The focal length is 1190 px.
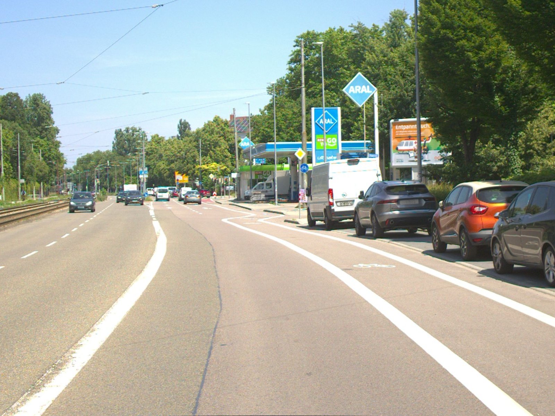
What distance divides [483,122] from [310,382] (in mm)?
35000

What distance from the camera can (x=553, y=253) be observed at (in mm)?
17934

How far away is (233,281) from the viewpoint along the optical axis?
19033mm

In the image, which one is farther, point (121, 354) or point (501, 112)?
point (501, 112)

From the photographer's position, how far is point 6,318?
1382 centimetres

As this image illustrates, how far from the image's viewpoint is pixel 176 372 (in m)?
9.83

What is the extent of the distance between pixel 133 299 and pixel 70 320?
89.2 inches

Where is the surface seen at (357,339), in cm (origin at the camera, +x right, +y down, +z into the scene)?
(80, 133, 1204)

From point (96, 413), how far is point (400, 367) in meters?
3.22

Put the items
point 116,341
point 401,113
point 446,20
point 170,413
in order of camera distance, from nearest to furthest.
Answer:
point 170,413 < point 116,341 < point 446,20 < point 401,113

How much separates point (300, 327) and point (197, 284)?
19.4 ft

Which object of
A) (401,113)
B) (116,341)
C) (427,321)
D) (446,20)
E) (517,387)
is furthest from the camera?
(401,113)

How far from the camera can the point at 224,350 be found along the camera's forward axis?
10914mm

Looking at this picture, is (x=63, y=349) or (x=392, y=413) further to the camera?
(x=63, y=349)

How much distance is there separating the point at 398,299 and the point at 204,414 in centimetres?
864

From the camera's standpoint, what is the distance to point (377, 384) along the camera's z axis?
30.7 ft

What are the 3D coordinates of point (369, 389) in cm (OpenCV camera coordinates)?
(70, 136, 901)

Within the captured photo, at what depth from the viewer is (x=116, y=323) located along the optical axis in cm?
1287

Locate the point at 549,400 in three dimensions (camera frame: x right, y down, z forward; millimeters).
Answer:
(2021, 1419, 8846)

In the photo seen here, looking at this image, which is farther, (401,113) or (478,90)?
(401,113)

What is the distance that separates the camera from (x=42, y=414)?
7865 mm

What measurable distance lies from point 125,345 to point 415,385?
10.5 ft

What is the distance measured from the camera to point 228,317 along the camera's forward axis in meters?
13.8
